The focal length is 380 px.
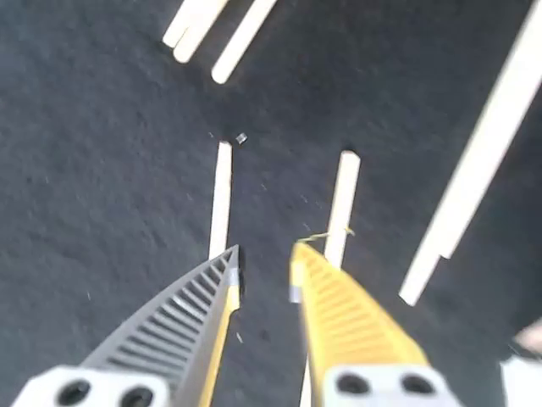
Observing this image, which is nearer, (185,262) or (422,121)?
(422,121)

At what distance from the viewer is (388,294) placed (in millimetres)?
196

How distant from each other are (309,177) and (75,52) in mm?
103

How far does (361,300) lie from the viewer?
0.101m

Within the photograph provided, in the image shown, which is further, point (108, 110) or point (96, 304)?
point (96, 304)

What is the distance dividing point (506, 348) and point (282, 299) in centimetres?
13.0

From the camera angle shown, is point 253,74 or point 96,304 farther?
point 96,304

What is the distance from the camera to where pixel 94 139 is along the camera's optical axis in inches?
6.27

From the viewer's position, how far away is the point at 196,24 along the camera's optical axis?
5.50 inches

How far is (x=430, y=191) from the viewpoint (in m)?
0.170

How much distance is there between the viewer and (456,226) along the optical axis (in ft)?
0.584

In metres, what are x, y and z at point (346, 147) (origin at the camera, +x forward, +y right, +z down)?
(0.161, 0.036, -0.021)

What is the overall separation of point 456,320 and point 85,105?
0.205m

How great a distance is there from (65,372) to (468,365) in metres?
0.221

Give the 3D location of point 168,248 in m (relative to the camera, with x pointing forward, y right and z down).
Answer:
(0.184, -0.045, 0.023)

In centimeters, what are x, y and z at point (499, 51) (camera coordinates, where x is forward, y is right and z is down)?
(14.4, 8.8, -5.5)

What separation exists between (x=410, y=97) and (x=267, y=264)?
9.8 centimetres

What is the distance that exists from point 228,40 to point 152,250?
0.332 ft

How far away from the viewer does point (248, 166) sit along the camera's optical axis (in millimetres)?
165

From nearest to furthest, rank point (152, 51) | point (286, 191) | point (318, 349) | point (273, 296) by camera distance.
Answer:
point (318, 349) → point (152, 51) → point (286, 191) → point (273, 296)

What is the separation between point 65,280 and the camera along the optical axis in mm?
192

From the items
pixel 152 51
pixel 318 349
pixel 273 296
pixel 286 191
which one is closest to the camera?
pixel 318 349

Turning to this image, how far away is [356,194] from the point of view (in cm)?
17.1
